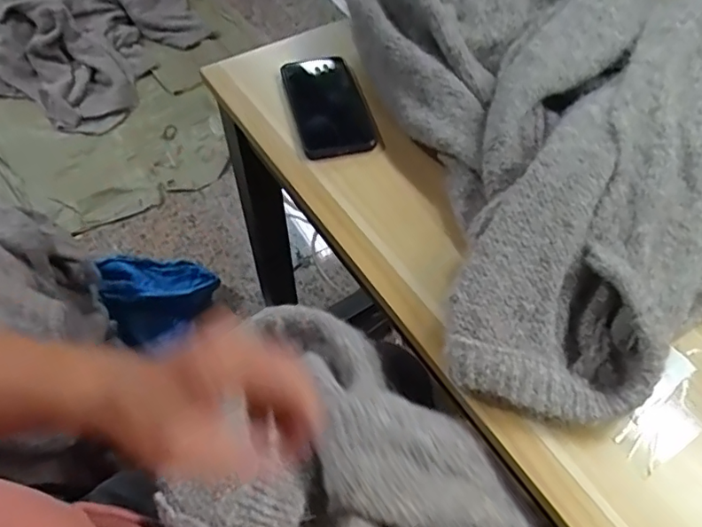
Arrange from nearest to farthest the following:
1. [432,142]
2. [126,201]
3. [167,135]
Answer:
[432,142], [126,201], [167,135]

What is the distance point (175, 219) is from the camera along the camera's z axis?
1396 mm

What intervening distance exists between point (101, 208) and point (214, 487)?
1.17m

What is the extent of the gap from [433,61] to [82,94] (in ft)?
4.68

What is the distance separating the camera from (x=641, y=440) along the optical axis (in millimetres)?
402

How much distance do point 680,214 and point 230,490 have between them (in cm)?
41.5

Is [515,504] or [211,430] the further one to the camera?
[515,504]

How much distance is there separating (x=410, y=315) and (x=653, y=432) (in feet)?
0.65

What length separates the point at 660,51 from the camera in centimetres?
53.1

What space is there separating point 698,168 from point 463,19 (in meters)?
0.29

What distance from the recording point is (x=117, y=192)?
140.2cm

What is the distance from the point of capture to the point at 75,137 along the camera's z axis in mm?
1505

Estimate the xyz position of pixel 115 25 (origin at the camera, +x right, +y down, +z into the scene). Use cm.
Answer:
(-75.6, -76.4, 177.0)

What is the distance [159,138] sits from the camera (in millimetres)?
1542

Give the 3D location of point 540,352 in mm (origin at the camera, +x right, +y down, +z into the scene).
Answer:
(141, 67, 412)

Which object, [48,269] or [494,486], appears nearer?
[494,486]

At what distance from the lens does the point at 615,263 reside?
0.41 m

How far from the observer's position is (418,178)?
1.857 ft

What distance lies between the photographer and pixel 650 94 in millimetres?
488

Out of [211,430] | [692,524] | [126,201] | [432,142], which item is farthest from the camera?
[126,201]

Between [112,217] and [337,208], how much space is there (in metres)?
1.03

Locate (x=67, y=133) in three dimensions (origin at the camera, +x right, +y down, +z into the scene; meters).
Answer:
(-0.779, -0.357, 1.517)

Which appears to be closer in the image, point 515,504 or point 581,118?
point 515,504
